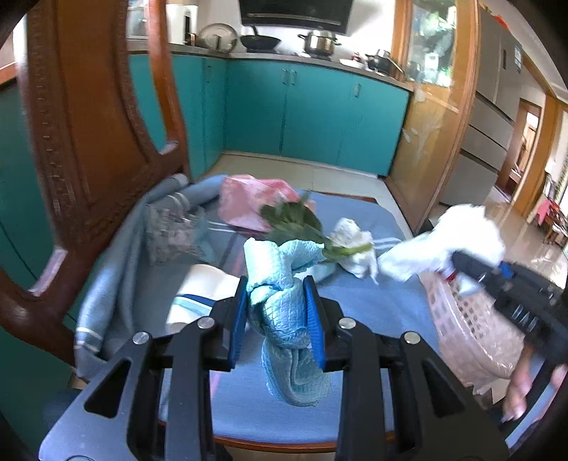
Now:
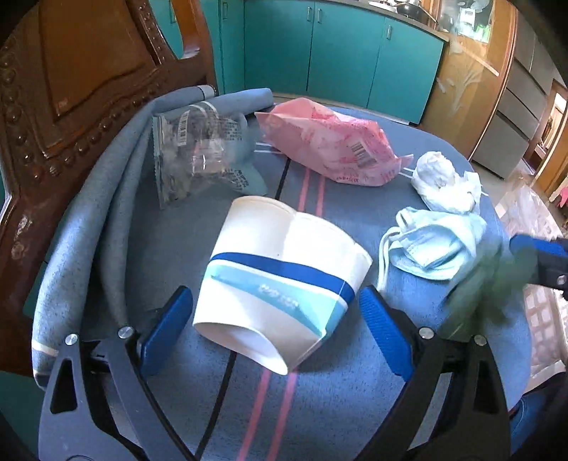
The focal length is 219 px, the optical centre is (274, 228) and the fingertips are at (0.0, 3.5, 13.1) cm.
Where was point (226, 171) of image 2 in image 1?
[190, 247]
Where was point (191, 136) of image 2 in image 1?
[170, 225]
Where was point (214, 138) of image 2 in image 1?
[183, 228]
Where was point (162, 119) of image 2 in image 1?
[151, 208]
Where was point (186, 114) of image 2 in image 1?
[166, 211]
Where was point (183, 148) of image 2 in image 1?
[165, 232]
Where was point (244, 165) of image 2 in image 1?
[201, 242]
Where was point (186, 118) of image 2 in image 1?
[166, 214]
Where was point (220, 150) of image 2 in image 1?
[186, 235]
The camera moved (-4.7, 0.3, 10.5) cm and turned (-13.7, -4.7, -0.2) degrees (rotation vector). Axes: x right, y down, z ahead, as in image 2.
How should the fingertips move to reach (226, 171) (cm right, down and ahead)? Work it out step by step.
Match in image 1: (190, 247)
Lens distortion: too large to triangulate
Depth ≈ 15.7 cm
Right of the camera ≈ -3.6 cm
Down from the camera ≈ -4.3 cm
Offset = (right, down, depth) - fingertips = (-3.6, -4.3, 15.7) - (0.0, 3.5, 13.1) = (-3.6, -7.8, 2.6) cm
Would closing now pinch that exact spot? no
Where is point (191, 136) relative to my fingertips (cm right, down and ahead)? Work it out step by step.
Match in image 1: (170, 225)
Lens distortion: too large to triangulate
Depth ≈ 15.4 cm
Right of the camera ≈ -6.6 cm
Down from the camera ≈ -7.3 cm
Offset = (right, down, depth) - fingertips = (-6.6, -7.3, 15.4) - (0.0, 3.5, 13.1) = (-6.6, -10.8, 2.3) cm
Would closing now pinch that exact spot? no
